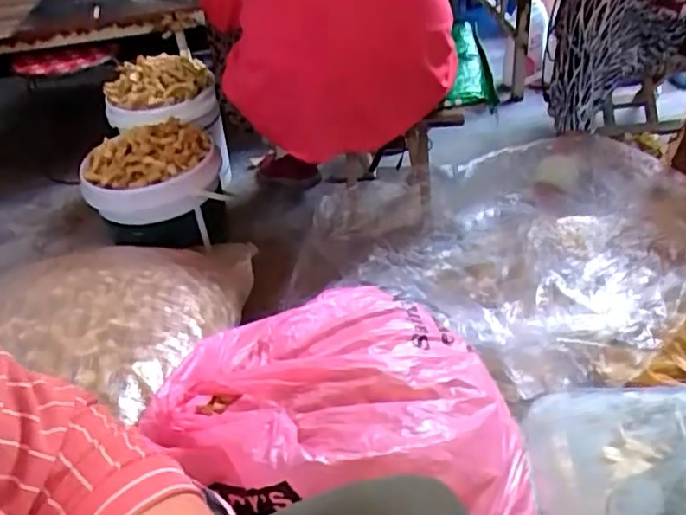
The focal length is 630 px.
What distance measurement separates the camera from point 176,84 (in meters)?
1.300

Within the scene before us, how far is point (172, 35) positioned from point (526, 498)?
1.176 m

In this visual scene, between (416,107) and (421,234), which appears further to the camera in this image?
(421,234)

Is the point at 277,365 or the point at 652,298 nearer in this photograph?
the point at 277,365

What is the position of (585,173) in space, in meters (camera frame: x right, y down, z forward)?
(0.540, -0.187, 1.394)

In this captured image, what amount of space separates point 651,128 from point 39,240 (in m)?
1.556

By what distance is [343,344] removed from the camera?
30.90 inches

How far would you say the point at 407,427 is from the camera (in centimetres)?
68.5

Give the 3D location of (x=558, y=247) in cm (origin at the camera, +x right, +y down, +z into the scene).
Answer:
(38.6, -1.7, 112.0)

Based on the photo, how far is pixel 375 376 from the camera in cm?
74.3

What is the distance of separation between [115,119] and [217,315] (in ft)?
1.969

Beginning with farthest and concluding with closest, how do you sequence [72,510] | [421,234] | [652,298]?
[421,234]
[652,298]
[72,510]

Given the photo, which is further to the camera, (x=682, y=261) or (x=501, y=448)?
(x=682, y=261)

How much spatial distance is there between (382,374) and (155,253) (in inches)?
18.88

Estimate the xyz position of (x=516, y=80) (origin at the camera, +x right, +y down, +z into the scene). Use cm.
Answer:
(51.8, -52.9, 186.4)

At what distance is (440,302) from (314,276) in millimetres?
243

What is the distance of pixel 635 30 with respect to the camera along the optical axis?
1.269 metres

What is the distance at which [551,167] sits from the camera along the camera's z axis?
1434 mm

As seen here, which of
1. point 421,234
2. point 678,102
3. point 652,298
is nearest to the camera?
point 652,298

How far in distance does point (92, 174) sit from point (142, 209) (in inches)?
4.72

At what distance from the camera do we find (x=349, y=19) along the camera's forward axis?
744 millimetres

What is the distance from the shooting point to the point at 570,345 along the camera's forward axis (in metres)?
0.966

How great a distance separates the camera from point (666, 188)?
4.125ft
